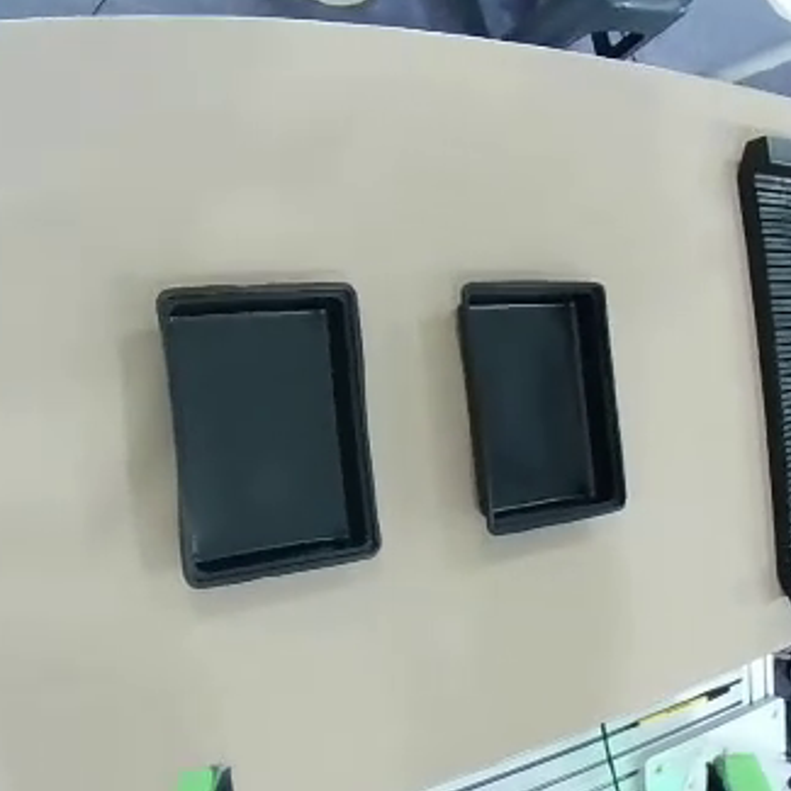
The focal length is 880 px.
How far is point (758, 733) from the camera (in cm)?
105.3
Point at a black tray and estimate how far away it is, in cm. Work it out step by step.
Position in the image: (278, 500)
Endpoints: (256, 288), (283, 572)
Apparent size = sqrt((283 - 256)**2 + (572 - 288)**2) = 285 px
Physical size ~ 18.8 cm
Distance = focal length * physical size / apparent size = 880 * 18.8 / 285 = 58.0 cm
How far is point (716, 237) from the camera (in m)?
0.80
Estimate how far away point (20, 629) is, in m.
0.51
